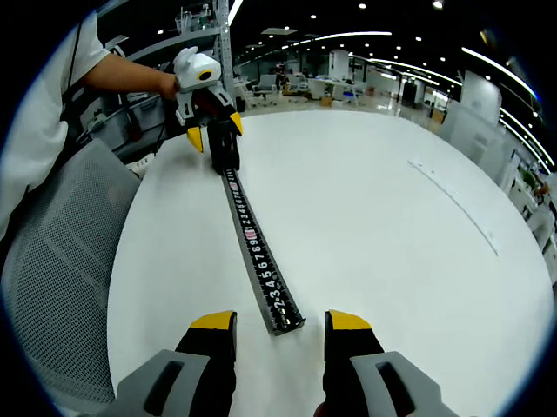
Query: distance camera the surface at 285,97
Result: Roughly 4179mm from the viewpoint.
Query: how far between the surface at 429,151 and the surface at 285,97
Result: Roughly 4915mm in a straight line.
Query: Of the surface at 354,165 and the surface at 429,151, is the latter farther from the camera? Return a boolean.
Result: True
Query: The surface at 329,298 is how far from the surface at 359,148?
Result: Around 334mm.
Query: distance camera the surface at 329,298
Result: The surface at 329,298 sits about 147mm away.
